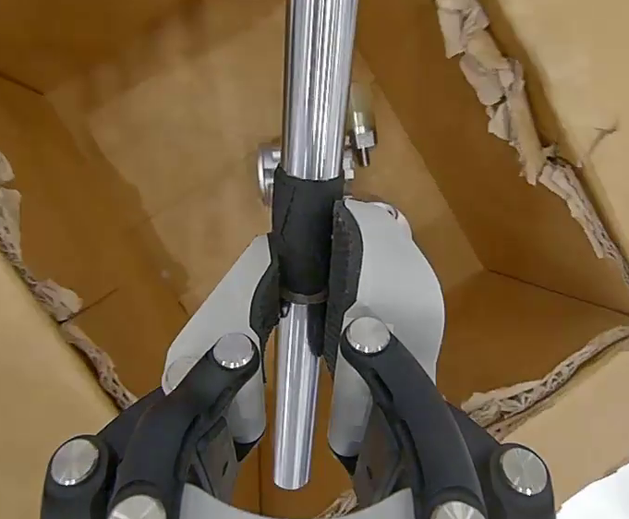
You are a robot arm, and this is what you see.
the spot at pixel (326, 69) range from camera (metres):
0.102
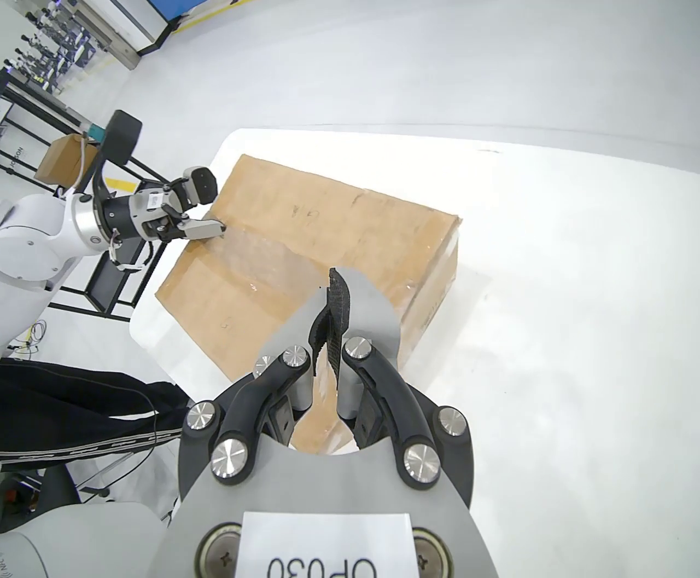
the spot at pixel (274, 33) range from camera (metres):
2.146
